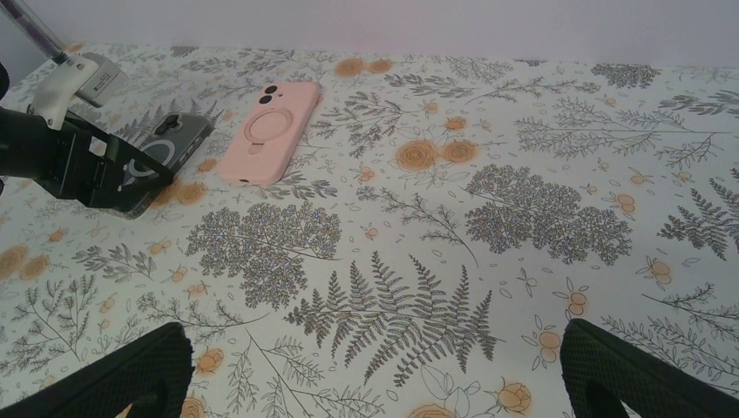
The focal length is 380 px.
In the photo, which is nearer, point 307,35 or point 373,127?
point 373,127

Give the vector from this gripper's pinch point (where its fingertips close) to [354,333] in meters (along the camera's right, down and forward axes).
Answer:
(-0.014, 0.056, 0.180)

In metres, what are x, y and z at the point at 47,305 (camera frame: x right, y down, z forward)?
(-0.305, 0.087, 0.349)

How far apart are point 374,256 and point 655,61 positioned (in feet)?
1.11

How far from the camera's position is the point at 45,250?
1.287 ft

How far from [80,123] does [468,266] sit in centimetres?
38.1

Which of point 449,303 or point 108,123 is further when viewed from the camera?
point 108,123

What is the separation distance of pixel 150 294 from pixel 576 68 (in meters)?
0.47

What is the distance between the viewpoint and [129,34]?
62.6 cm

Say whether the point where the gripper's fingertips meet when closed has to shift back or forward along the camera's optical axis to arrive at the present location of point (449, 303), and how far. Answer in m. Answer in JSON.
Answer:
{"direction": "forward", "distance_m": 0.179}

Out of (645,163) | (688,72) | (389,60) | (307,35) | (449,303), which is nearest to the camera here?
(449,303)

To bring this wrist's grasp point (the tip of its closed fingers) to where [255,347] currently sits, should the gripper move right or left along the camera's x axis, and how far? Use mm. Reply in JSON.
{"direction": "left", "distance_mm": 90}

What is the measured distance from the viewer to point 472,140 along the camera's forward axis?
0.36 metres

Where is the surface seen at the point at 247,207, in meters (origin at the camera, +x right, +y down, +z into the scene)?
(-0.122, -0.005, 0.369)

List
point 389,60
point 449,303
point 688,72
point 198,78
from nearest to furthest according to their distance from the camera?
point 449,303, point 688,72, point 389,60, point 198,78

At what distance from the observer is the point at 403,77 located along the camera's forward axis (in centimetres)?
43.7

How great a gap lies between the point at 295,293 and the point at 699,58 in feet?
1.42

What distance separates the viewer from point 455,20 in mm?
408

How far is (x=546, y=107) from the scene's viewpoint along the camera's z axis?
366mm

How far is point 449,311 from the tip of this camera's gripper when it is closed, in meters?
0.19

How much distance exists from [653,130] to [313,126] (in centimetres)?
32.8

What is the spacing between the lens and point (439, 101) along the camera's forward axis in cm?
40.2

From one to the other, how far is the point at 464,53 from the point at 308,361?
0.37 m

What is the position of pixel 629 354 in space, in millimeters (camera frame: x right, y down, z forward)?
(50, 28, 72)

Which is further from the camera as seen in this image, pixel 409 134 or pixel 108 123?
pixel 108 123

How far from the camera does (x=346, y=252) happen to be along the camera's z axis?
1.038 feet

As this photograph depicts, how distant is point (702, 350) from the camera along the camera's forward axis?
226 mm
